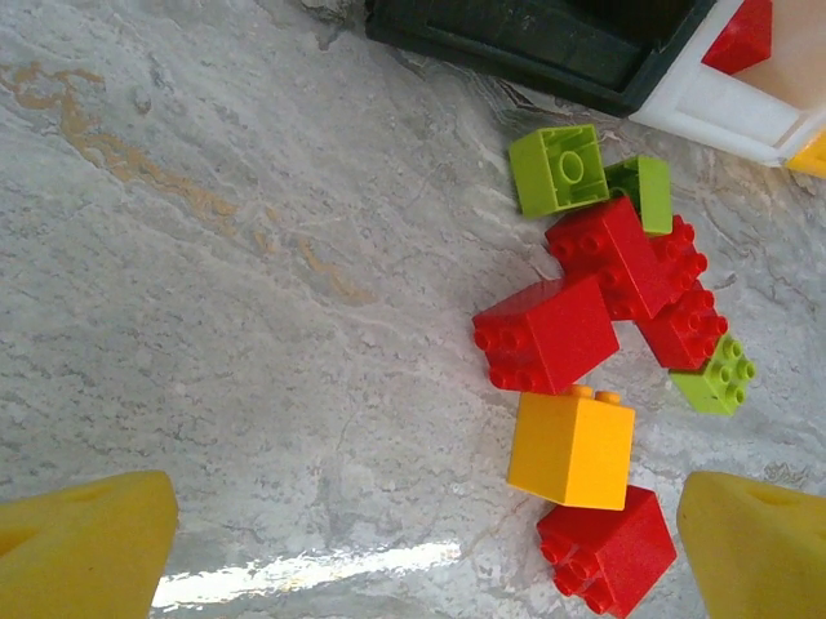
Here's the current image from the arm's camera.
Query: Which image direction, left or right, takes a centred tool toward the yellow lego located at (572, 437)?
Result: Right.
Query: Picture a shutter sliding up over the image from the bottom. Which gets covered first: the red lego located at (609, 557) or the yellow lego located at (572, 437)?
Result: The red lego.
